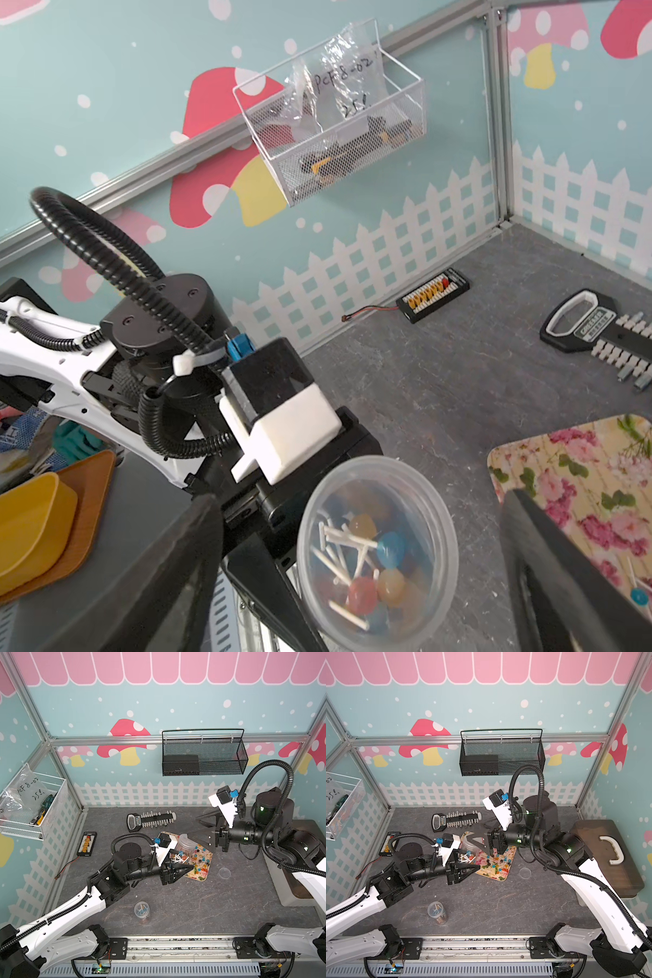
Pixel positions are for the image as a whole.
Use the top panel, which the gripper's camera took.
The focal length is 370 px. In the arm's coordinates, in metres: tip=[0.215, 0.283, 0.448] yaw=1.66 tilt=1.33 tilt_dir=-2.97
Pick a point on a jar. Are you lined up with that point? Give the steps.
Jar: pixel (376, 551)
Spot straight below the gripper: (402, 584)
Gap right in the picture ≈ -0.008 m
Gap up in the picture ≈ 0.009 m
Picture right, in the arm's axes = (cos(yaw), sin(yaw)) = (cos(1.66), sin(1.66)) = (-0.089, 0.996)
Picture up, in the arm's axes = (-sin(yaw), cos(yaw)) = (-0.996, -0.089)
Move = gap right × picture right + gap up × picture up = -0.008 × (-0.089, 0.996) + 0.009 × (-0.996, -0.089) = (-0.008, -0.009) m
Target = tip + move = (0.215, 0.283) + (-0.008, -0.009) = (0.207, 0.274) m
Distance to move = √((-0.008)² + (-0.009)²) = 0.012 m
Lined up (within 0.02 m)? 0.012 < 0.02, so yes
